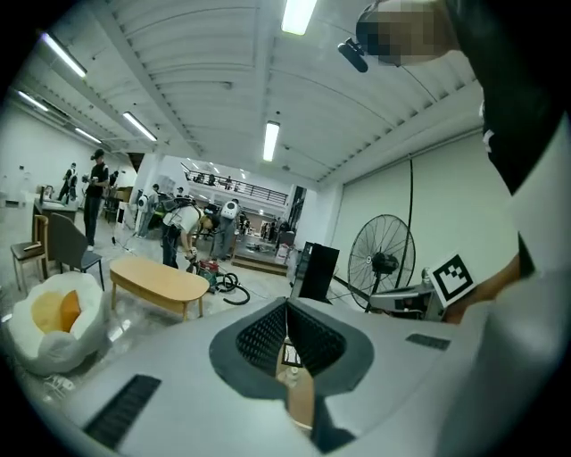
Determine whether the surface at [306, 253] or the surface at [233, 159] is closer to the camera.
The surface at [306, 253] is in front.
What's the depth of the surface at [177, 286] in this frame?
Roughly 0.91 m.
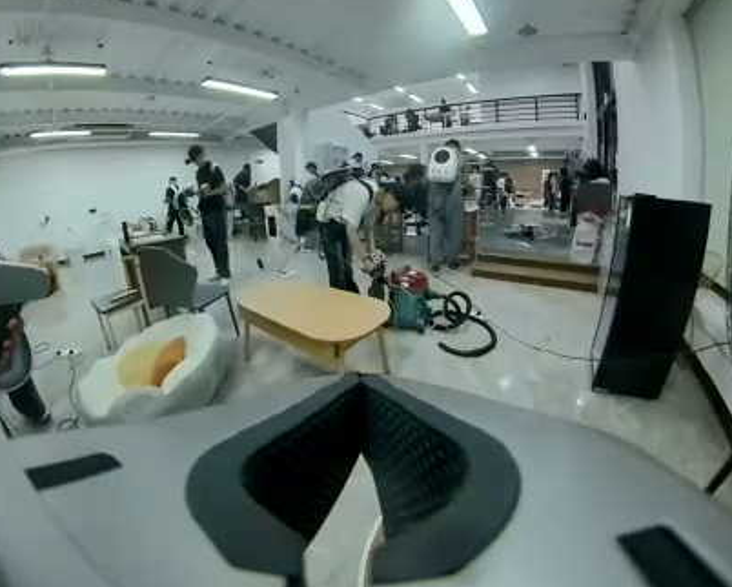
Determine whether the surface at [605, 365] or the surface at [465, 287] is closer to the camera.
The surface at [605, 365] is in front.
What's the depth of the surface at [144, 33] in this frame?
Roughly 1.56 m.
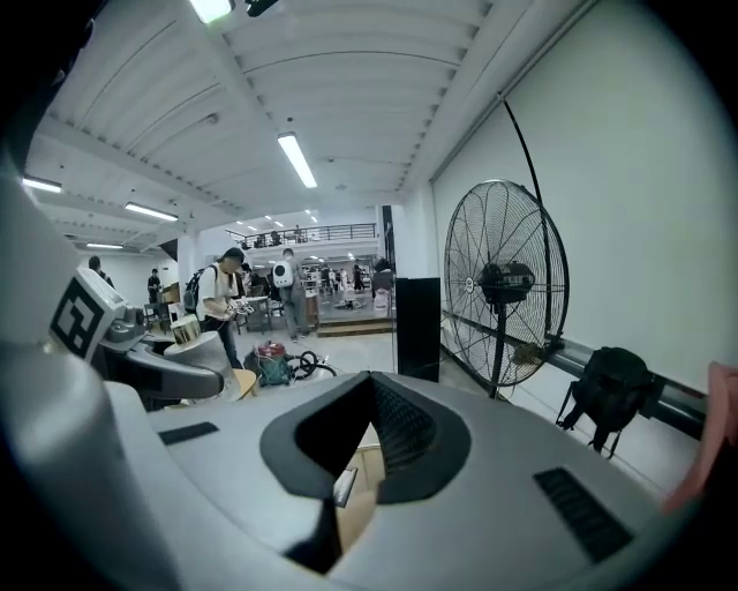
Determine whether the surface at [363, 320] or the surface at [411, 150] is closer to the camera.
The surface at [411, 150] is in front.
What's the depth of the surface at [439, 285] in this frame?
Roughly 1.47 m.
